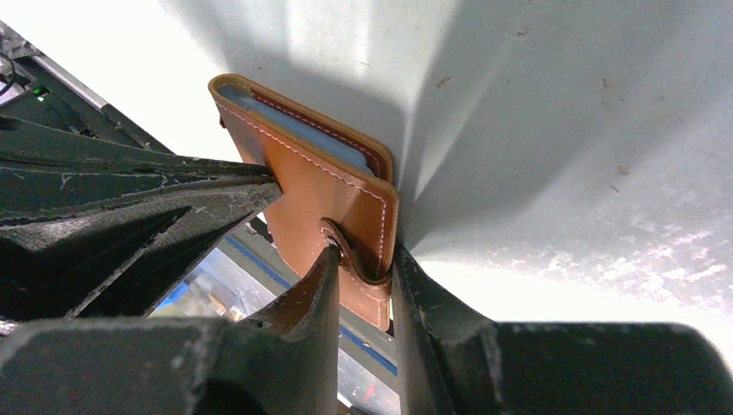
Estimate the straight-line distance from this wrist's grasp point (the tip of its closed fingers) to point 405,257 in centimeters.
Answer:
2.9

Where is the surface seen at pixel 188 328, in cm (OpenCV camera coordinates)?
(-1.7, 1.1, 3.4)

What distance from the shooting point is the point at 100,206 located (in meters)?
0.101

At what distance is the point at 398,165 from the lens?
0.095 meters

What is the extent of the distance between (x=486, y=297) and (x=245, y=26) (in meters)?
0.106

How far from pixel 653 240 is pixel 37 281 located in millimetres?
154

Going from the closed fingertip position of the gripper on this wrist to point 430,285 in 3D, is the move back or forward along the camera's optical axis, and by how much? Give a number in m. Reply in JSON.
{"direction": "back", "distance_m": 0.050}

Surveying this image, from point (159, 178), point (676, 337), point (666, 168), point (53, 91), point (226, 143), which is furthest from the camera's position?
point (53, 91)

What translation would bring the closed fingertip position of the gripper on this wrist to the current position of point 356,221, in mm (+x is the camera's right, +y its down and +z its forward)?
(-4, -13, -32)

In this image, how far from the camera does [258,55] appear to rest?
99 mm

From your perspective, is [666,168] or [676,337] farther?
[666,168]

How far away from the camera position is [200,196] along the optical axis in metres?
0.123

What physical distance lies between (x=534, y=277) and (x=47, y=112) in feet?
1.220

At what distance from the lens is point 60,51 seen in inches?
8.48

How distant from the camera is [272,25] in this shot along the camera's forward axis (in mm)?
87

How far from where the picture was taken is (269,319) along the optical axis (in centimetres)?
7.5

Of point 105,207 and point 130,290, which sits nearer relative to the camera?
point 105,207

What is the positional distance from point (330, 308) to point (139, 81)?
0.148m

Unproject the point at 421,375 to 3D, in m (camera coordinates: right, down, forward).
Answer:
(0.010, 0.033, 0.073)

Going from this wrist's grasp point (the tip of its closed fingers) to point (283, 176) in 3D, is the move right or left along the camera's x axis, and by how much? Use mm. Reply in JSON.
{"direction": "left", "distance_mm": 30}

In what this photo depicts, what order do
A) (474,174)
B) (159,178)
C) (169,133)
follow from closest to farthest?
(474,174), (159,178), (169,133)

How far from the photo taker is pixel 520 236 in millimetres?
90

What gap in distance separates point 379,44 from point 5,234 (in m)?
0.097

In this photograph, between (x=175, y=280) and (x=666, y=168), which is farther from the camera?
(x=175, y=280)

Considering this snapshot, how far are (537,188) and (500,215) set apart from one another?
1.5 cm

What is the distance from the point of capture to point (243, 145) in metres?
0.138

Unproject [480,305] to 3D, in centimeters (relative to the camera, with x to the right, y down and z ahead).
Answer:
(3.8, 3.3, 12.8)
